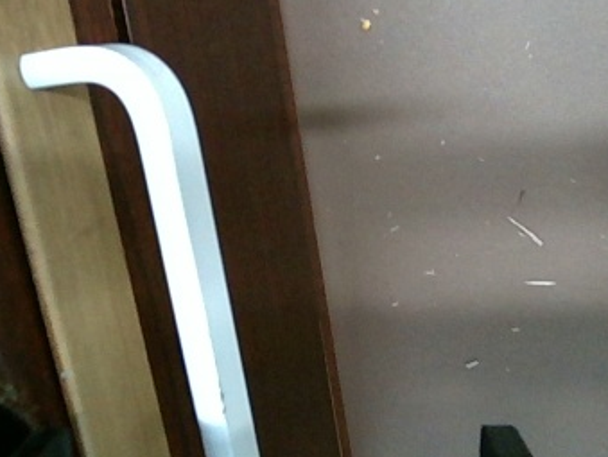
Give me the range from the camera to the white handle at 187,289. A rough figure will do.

0.15 m

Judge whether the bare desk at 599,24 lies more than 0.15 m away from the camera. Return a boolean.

true

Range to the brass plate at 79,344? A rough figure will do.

0.15 m

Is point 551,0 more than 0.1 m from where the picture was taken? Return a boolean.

true

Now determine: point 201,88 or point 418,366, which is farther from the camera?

point 418,366

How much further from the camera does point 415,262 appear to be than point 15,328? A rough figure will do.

0.16 m

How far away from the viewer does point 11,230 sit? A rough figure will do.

0.14 m

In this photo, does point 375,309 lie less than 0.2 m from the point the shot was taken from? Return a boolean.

false

